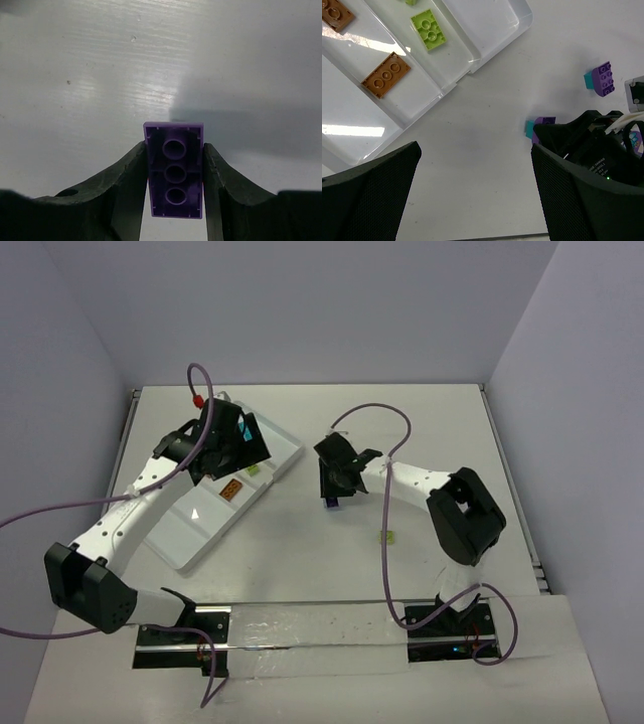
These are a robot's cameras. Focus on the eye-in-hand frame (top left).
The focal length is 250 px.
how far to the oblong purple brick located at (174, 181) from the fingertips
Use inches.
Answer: around 0.8 inches
